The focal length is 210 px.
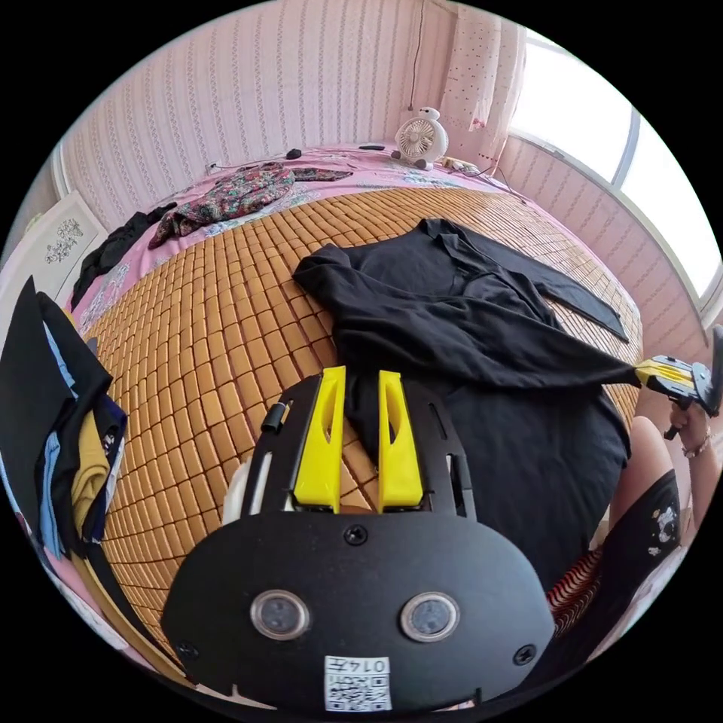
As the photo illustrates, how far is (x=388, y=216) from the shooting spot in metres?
0.427

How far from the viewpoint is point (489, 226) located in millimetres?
465

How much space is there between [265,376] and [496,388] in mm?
289

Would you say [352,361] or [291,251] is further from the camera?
[291,251]

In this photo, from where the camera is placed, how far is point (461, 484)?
64 mm

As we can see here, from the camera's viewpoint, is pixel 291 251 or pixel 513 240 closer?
pixel 291 251

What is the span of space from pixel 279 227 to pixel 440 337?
0.435 m

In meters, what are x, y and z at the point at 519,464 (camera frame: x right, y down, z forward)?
(0.187, 0.114, 0.201)

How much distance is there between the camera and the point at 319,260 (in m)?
0.303

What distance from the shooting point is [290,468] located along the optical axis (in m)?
0.067

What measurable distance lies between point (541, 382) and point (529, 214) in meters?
0.912

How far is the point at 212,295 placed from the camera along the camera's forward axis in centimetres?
29.8

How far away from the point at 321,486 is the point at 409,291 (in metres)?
0.304

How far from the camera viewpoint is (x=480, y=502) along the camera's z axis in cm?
18.4

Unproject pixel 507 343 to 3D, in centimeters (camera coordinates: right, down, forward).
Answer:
(19.8, -3.6, 25.5)

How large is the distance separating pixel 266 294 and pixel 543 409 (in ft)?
1.453

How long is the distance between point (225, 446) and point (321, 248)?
1.096 ft

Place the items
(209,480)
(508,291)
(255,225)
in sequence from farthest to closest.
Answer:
1. (255,225)
2. (508,291)
3. (209,480)

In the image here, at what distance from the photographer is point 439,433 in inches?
3.24

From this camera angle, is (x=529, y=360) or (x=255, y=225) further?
(x=255, y=225)

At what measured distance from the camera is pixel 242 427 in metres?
0.212

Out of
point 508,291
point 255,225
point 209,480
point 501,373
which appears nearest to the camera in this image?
point 209,480

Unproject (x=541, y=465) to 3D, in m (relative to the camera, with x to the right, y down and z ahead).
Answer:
(0.226, 0.122, 0.198)
